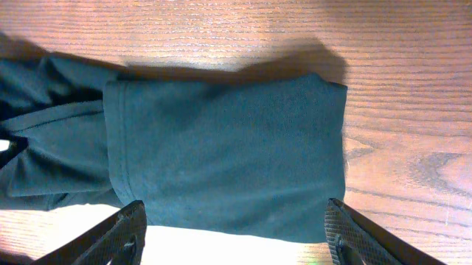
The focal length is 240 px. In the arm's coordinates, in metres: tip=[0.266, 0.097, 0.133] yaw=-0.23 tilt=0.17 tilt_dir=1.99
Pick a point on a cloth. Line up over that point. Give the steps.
Cloth: at (222, 152)
Where the gripper would land: (248, 135)
Offset right in the picture ≈ -0.021 m
Offset up in the picture ≈ -0.015 m
Picture right, in the arm's axes = (cos(yaw), sin(yaw)) = (cos(-0.23), sin(-0.23)) = (0.974, -0.228)
Picture up, in the arm's axes = (-sin(yaw), cos(yaw)) = (0.228, 0.974)
Move = offset right * picture right + offset up * picture up = -0.021 * (0.974, -0.228) + (-0.015) * (0.228, 0.974) = (-0.024, -0.010) m
Goal = tip + move = (0.266, 0.097) + (-0.024, -0.010) = (0.242, 0.087) m
Length of the move = sqrt((-0.024)^2 + (-0.010)^2) = 0.026 m
Lined up before the move (within 0.02 m)? 0.026 >= 0.02, so no
